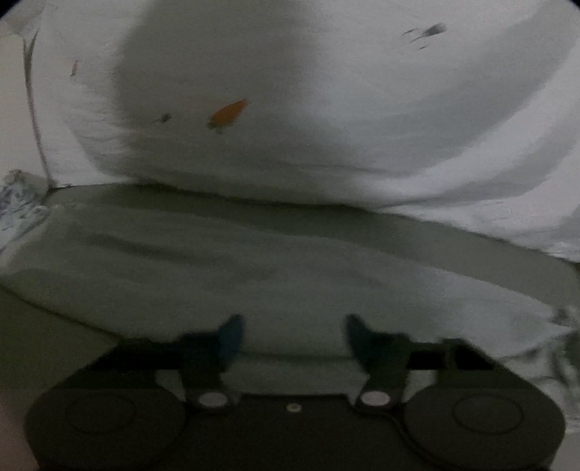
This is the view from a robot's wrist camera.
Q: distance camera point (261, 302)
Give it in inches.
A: 10.1 inches
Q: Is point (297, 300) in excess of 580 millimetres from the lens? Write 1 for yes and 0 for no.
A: 0
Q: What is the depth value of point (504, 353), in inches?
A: 7.7 inches
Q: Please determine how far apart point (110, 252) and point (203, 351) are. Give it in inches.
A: 12.2 inches
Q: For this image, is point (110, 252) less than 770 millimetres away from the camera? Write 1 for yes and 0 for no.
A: 1
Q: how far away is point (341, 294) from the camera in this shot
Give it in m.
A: 0.270 metres
